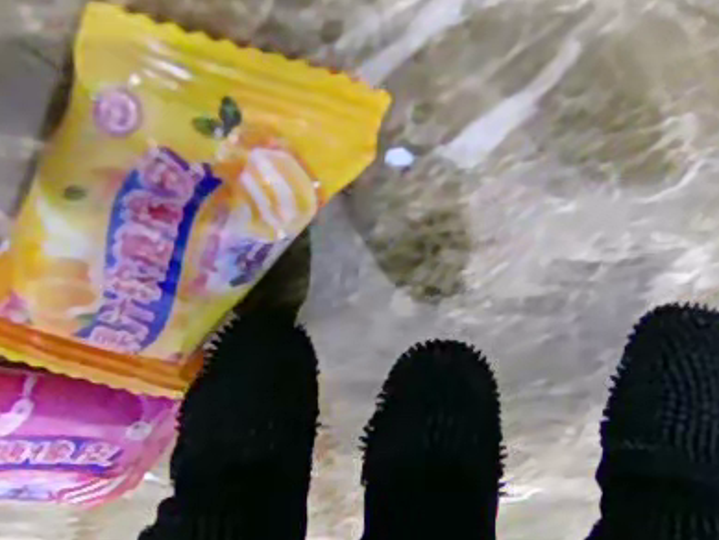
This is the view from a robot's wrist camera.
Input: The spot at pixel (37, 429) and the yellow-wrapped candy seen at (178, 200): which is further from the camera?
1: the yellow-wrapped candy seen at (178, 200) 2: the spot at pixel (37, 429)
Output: 2
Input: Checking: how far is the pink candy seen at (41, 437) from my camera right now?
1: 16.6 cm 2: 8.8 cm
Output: 1
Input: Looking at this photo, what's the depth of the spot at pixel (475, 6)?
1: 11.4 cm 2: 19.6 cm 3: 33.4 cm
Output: 1
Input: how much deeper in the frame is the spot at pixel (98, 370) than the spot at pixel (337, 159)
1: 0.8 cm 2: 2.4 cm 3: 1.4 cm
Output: 2
